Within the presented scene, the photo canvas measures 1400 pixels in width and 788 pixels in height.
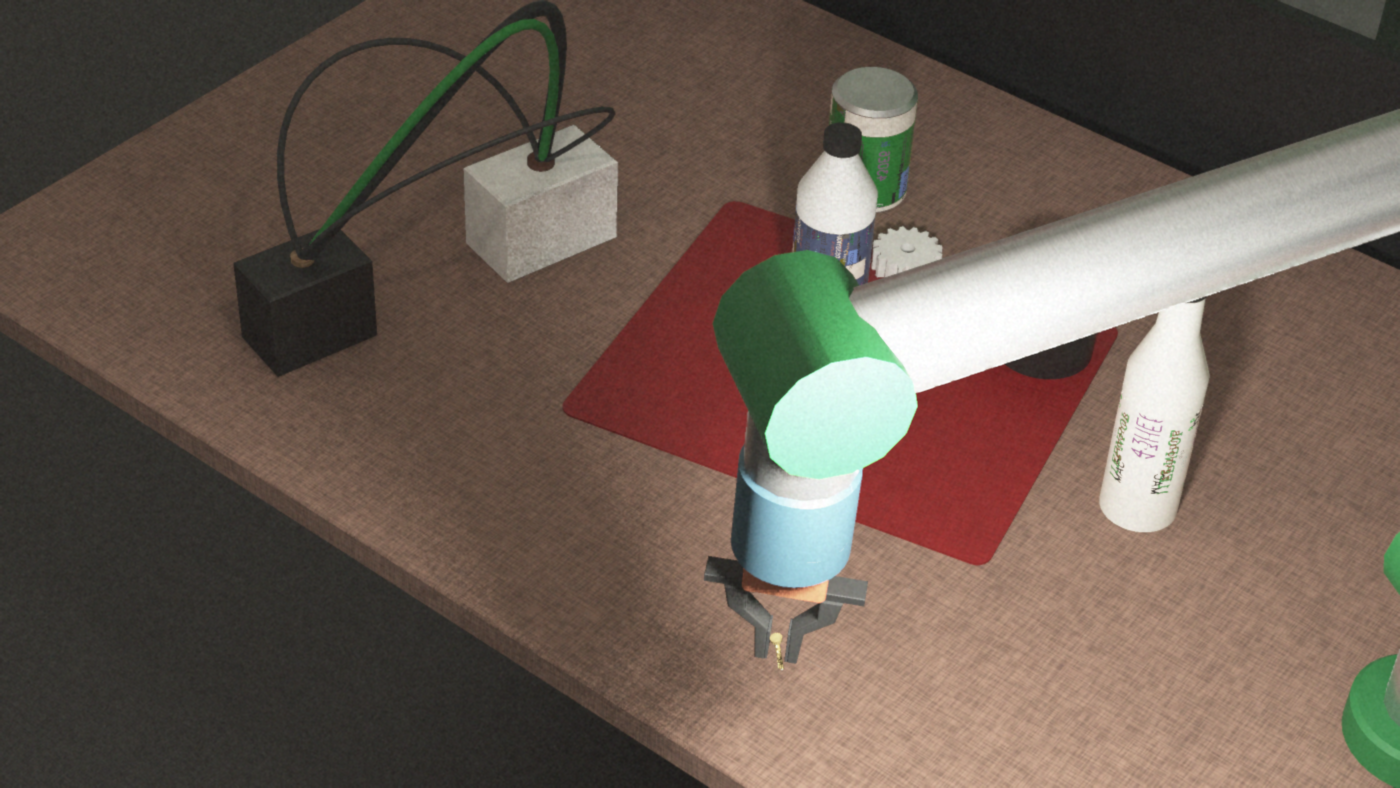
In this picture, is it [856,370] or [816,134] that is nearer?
[856,370]

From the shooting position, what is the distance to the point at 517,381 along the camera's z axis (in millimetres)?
1935

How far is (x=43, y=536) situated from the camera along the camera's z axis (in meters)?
2.842

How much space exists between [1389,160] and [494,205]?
0.895 meters

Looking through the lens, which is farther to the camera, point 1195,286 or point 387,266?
point 387,266

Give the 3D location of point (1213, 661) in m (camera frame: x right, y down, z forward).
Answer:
(0.371, 0.193, 1.739)

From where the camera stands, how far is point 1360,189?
4.155 ft

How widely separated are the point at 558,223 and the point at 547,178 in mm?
43

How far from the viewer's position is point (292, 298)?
1.886m

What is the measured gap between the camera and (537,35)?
230.5 cm

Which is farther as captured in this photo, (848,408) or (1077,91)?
(1077,91)

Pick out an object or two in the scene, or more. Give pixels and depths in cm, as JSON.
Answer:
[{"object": "bottle", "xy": [1157, 422], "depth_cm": 176.0}]

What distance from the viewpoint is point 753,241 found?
207.8 centimetres

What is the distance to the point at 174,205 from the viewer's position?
6.851 ft

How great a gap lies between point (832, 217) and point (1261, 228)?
2.199 ft

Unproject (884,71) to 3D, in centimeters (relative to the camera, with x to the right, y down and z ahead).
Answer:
(16.0, -27.9, 208.8)

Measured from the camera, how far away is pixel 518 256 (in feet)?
6.607

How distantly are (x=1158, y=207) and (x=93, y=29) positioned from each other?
267.5 cm
